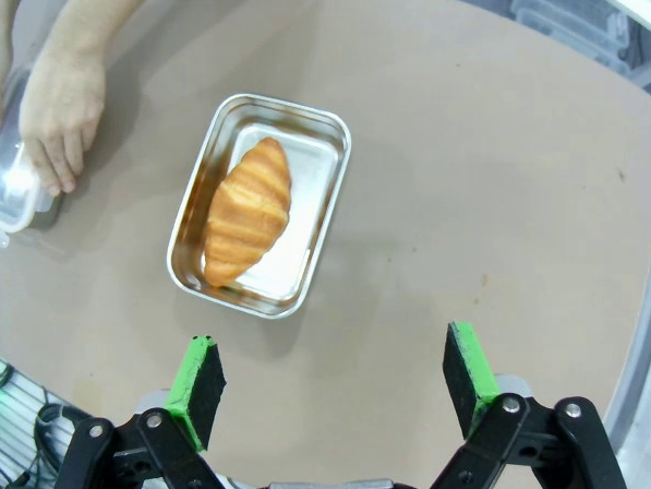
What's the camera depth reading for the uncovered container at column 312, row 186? approximately 38.3 centimetres
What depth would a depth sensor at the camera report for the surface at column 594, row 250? approximately 37.3 centimetres
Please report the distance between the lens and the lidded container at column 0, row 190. approximately 36.0 centimetres
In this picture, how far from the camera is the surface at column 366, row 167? approximately 38.4 centimetres
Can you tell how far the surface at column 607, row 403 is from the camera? approximately 36.3 centimetres
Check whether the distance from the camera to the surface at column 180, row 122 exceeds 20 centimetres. yes
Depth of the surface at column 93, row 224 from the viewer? approximately 39.1 centimetres
